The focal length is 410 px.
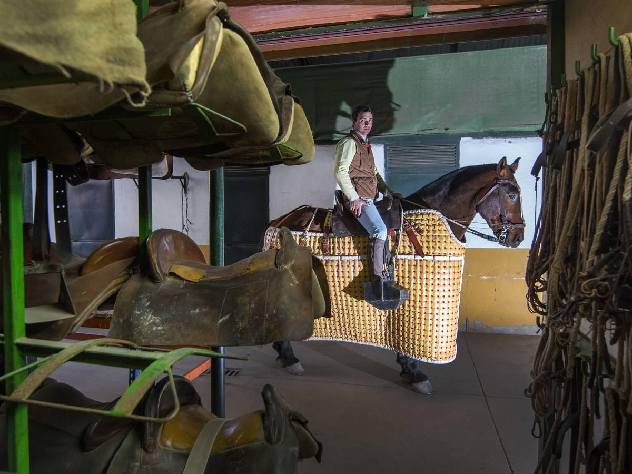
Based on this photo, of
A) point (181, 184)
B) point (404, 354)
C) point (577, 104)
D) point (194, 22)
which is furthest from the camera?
point (181, 184)

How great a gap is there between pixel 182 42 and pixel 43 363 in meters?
0.74

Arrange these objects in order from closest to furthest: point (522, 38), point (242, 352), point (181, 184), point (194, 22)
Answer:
point (194, 22) → point (242, 352) → point (181, 184) → point (522, 38)

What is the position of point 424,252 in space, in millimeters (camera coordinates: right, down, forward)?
(792, 114, 3036)

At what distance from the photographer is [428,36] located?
2549 mm

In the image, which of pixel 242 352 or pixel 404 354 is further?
pixel 242 352

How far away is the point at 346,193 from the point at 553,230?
1641 mm

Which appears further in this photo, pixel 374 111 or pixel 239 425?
pixel 374 111

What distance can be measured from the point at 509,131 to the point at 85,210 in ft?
18.7

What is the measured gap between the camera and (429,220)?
3081 mm

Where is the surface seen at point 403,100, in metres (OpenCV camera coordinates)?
(0.94, -1.47, 4.47)

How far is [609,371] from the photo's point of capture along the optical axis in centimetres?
120

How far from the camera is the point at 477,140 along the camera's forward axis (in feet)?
15.3

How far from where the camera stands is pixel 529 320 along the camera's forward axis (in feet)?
15.4

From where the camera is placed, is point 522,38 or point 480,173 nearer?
point 480,173

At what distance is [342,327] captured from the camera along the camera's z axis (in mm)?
3317

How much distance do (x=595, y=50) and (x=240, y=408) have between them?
2619 millimetres

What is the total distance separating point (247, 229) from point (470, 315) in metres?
2.89

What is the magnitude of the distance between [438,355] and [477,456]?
83 centimetres

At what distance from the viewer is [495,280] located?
472cm

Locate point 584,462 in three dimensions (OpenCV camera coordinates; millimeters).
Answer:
(881, 741, 1387)

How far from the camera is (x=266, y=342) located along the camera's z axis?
1.19 m

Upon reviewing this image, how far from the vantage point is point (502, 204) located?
317cm
